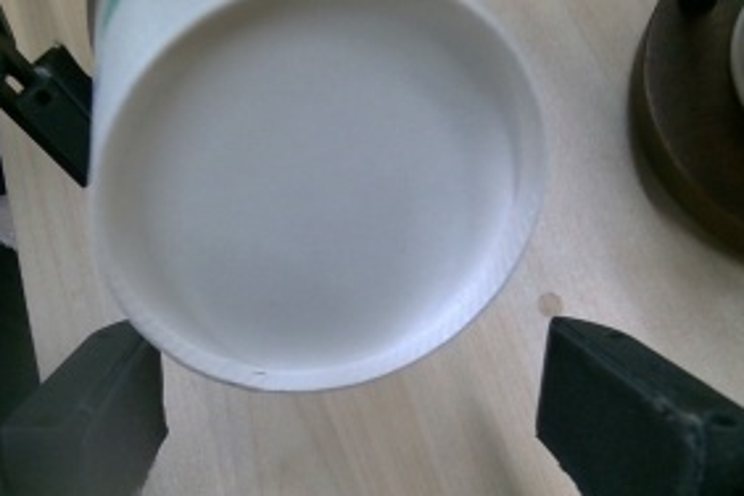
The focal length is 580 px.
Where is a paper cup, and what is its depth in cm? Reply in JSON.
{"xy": [317, 143], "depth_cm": 6.6}
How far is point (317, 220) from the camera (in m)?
0.071
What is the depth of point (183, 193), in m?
0.068
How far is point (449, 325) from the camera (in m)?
0.078
